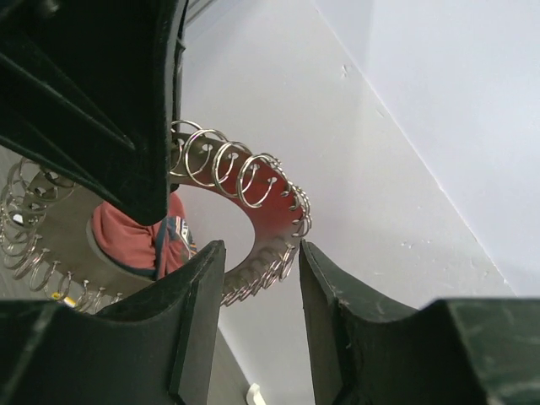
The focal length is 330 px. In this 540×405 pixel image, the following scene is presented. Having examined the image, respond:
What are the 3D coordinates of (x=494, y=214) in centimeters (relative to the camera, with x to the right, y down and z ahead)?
(44.2, 1.6, 63.4)

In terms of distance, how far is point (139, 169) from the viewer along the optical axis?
0.121 metres

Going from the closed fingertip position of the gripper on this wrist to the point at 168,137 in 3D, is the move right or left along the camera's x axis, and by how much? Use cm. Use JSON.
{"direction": "left", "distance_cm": 3.2}

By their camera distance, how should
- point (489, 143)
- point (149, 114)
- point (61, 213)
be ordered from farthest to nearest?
point (489, 143)
point (61, 213)
point (149, 114)

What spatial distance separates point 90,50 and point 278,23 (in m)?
0.781

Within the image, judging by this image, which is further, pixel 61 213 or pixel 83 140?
pixel 61 213

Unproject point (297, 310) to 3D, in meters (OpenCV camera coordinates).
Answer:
(0.073, 0.237, 0.751)

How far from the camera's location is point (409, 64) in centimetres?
67.8

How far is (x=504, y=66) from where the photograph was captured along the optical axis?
625 mm

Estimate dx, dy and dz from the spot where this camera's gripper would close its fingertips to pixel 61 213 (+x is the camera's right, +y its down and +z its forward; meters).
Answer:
(-0.093, -0.015, 0.003)

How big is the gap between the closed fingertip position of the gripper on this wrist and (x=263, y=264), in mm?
48

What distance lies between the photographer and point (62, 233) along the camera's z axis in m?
0.161

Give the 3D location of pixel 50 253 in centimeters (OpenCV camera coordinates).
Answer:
(-11.0, 2.4, 16.7)

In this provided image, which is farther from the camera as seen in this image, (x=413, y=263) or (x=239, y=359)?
(x=239, y=359)

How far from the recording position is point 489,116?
0.634 meters

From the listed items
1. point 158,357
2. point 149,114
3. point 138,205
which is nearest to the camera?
point 158,357

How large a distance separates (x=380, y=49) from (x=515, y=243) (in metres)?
0.469

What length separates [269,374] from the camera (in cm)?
76.8

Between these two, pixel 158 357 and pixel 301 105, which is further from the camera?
pixel 301 105

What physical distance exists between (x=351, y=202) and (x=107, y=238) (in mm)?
493

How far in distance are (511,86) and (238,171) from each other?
709mm

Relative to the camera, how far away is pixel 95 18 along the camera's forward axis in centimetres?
8.6

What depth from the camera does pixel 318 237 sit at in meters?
0.739

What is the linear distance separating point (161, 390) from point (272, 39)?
0.825 m

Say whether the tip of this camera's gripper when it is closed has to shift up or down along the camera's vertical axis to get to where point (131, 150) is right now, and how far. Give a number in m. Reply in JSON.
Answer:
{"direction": "up", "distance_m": 0.037}

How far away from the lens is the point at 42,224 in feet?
0.503
